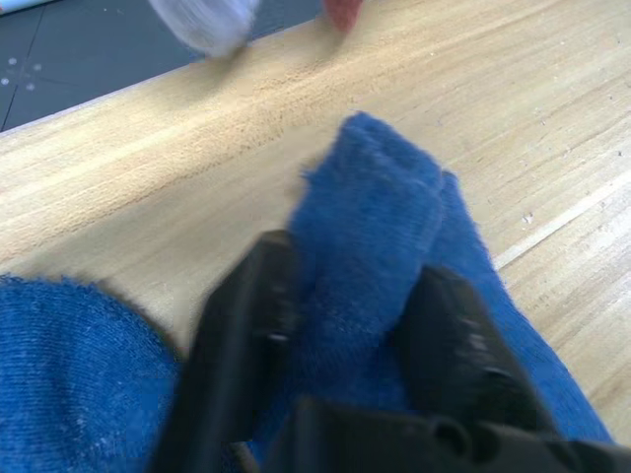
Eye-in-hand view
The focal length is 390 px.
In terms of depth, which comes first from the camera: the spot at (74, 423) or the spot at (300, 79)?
the spot at (74, 423)

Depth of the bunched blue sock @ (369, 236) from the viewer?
8.8 centimeters

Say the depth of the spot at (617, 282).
13.1 centimeters

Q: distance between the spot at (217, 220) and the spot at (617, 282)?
13.6 centimeters

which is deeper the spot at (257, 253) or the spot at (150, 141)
the spot at (150, 141)

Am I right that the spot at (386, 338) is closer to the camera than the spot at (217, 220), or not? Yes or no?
yes

